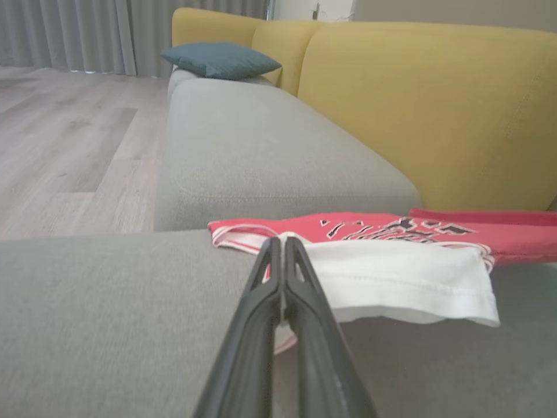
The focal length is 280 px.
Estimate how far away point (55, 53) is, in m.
2.674
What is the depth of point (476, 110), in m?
0.554
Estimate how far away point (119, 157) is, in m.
1.275
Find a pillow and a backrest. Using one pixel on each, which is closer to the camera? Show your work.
Pillow: pixel (223, 60), depth ≈ 137.9 cm
Backrest: pixel (475, 102), depth ≈ 55.6 cm
Comparison: 55.6 < 137.9
Closer to the camera: backrest
